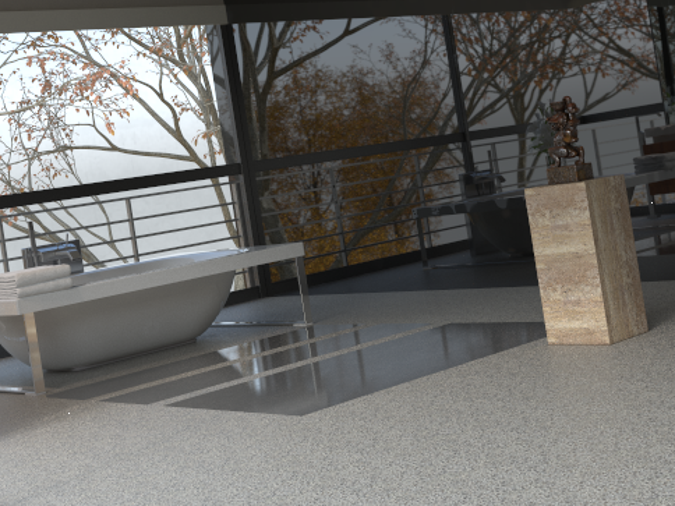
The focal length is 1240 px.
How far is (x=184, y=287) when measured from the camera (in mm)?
7235

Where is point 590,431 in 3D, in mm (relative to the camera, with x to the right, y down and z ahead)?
(769, 540, 3840)

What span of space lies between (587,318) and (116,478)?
221 centimetres

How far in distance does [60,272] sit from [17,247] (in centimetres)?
346

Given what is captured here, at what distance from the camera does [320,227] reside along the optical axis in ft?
30.2

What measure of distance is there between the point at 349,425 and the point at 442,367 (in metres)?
1.02

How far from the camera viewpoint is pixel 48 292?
6386mm

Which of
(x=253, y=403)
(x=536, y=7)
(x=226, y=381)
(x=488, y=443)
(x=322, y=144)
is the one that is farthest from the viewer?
(x=322, y=144)

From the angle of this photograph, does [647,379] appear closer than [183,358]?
Yes

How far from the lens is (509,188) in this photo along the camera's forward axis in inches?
309

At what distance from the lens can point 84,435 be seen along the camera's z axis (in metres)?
5.02

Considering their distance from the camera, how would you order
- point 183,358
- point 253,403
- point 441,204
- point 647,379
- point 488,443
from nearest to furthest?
point 488,443 → point 647,379 → point 253,403 → point 183,358 → point 441,204

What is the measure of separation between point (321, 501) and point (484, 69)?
189 inches

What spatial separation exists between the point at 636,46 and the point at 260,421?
3490mm

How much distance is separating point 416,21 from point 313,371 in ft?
10.7

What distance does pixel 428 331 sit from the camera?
21.4 ft

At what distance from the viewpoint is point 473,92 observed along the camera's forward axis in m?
7.92

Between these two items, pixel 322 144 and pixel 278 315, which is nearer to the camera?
pixel 278 315

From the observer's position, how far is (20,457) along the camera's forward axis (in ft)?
15.6

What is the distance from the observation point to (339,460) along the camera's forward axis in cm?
394

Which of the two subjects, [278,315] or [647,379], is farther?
[278,315]

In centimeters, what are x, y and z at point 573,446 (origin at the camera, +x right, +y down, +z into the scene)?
(69, 56, 368)

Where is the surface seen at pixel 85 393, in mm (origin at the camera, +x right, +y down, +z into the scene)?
(-1246, 694, 6146)
